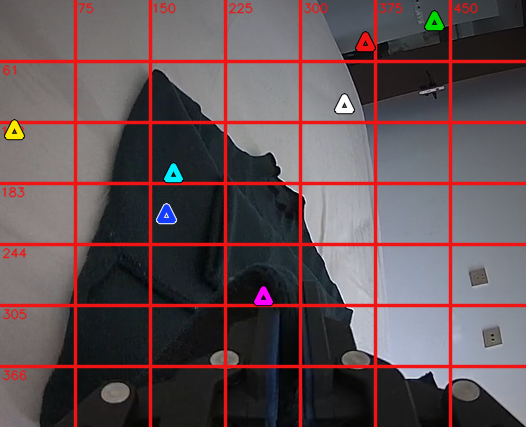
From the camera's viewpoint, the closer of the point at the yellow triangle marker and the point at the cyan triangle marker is the point at the yellow triangle marker.
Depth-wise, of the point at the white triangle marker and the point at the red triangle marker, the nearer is the point at the white triangle marker.
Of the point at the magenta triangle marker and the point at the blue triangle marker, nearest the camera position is the point at the magenta triangle marker.
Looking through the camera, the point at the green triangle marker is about 2.96 m away.
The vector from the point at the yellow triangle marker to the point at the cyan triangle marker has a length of 0.12 m.
